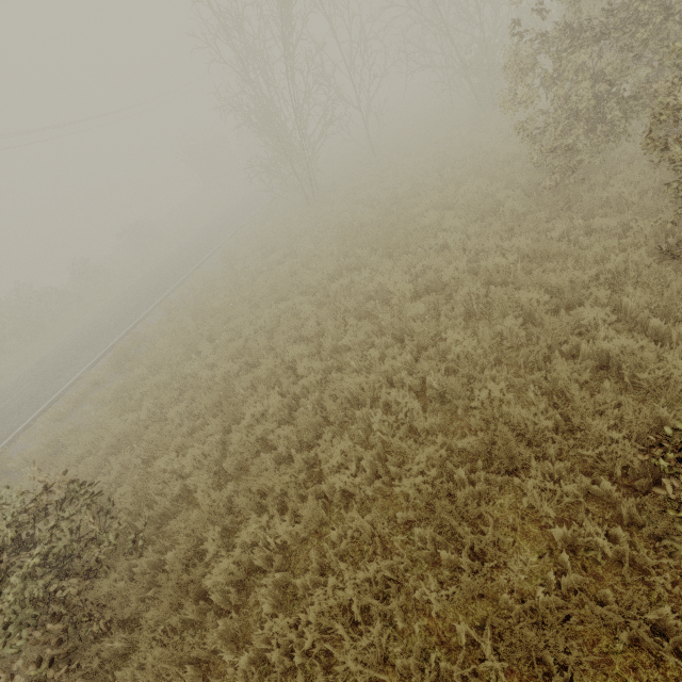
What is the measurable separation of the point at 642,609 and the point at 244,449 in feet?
18.4

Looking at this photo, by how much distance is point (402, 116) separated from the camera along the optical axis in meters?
28.4

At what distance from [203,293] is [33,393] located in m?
7.61

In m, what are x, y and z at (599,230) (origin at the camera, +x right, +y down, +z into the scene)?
(5.09, -2.17, 6.71)

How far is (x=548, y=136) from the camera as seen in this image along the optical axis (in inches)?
293

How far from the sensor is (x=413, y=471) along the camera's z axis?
437 centimetres

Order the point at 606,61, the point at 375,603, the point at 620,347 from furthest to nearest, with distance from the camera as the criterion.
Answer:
the point at 606,61
the point at 620,347
the point at 375,603

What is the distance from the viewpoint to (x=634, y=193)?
7.20 metres

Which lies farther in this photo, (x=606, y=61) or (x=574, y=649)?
(x=606, y=61)

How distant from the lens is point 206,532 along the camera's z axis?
5199 millimetres

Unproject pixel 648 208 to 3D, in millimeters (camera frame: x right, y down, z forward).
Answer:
(5695, -2457, 6316)

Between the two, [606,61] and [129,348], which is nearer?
[606,61]

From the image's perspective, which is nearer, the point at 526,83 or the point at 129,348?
the point at 526,83

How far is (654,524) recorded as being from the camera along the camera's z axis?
11.1 feet

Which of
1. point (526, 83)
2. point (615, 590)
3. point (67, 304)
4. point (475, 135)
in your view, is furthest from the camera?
point (67, 304)

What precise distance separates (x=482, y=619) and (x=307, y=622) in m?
1.93

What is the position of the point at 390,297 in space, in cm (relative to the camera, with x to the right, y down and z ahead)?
(126, -110, 867)

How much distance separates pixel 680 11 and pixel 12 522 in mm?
13201

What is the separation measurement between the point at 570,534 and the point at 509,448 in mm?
1015

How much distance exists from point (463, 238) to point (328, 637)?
834 centimetres

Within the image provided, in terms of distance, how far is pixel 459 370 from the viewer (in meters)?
5.64

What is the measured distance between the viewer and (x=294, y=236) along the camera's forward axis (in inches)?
580

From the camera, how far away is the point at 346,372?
6.82 metres
